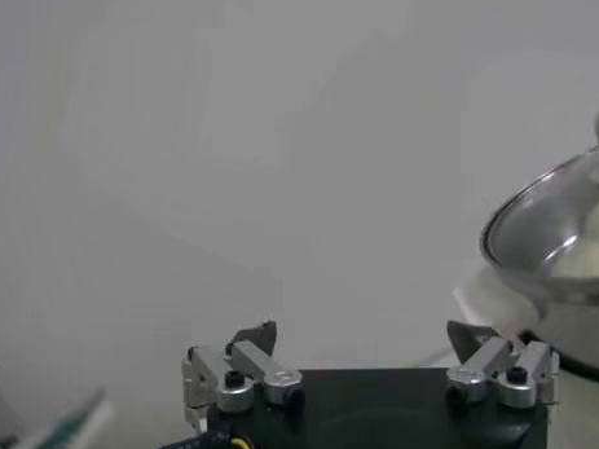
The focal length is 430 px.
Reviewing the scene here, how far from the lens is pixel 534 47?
1.774ft

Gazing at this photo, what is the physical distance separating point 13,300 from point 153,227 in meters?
0.248

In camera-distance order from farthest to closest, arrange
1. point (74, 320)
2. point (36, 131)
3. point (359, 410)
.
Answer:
point (74, 320)
point (36, 131)
point (359, 410)

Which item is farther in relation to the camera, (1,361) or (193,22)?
(1,361)

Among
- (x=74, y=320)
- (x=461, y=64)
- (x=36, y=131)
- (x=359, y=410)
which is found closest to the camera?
(x=359, y=410)

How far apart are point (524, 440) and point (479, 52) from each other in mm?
545

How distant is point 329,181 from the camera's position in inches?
23.50

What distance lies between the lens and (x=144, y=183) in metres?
0.621

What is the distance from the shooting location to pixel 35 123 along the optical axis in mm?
620

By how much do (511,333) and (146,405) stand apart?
1.954 ft

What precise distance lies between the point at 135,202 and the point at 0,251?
8.58 inches

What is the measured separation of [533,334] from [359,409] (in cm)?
19.1

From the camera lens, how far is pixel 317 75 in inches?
22.40

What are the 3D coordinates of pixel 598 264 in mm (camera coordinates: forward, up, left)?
(272, -28, -206)

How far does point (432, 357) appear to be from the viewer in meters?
0.623

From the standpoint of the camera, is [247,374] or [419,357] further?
[419,357]

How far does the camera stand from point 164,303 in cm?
65.2

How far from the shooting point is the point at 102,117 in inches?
24.01

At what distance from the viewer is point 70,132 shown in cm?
61.8

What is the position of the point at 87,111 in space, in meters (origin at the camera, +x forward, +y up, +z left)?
(0.610, 0.154, 0.288)

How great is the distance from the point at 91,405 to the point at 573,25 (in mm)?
812

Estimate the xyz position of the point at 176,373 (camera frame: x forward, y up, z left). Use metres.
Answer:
(0.670, -0.229, 0.187)

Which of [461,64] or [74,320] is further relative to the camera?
[74,320]
